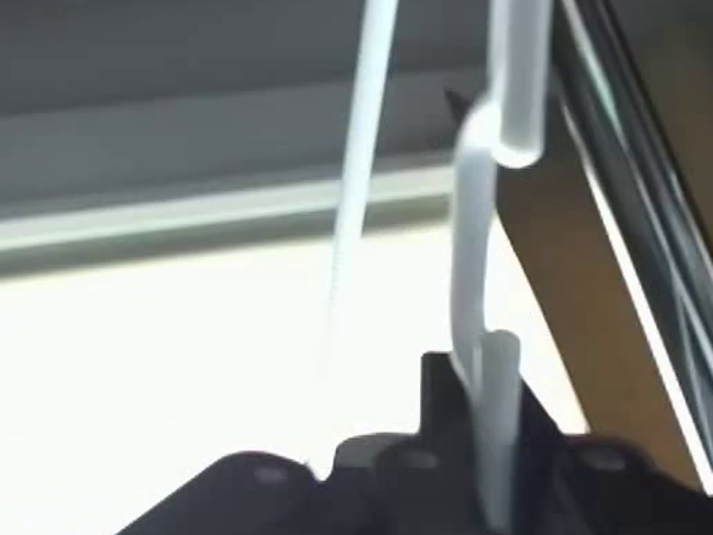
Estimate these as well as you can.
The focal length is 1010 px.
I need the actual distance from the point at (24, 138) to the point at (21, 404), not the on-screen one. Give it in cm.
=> 34.3 centimeters
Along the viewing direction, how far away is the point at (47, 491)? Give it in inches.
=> 37.6 inches
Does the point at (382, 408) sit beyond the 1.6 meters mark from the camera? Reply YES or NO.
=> NO
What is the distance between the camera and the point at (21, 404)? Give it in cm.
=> 99.4 centimeters
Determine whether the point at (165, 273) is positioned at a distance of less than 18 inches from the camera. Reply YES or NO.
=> NO
